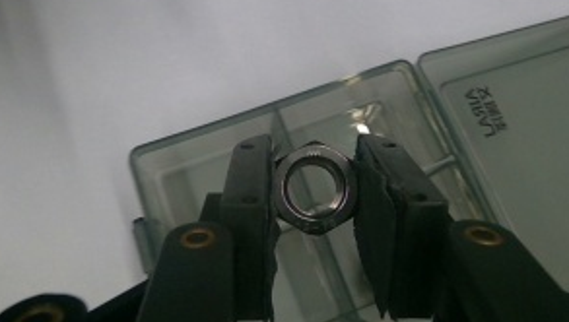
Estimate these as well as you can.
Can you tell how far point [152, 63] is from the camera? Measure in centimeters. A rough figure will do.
Close to 23cm.
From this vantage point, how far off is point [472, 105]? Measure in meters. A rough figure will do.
Roughly 0.22m.
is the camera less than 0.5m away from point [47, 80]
yes
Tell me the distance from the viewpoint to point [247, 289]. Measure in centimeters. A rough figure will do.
It's about 7cm away.
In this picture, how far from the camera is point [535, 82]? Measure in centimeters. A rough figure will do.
About 23cm.
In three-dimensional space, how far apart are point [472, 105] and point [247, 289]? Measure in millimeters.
Estimated: 184mm.
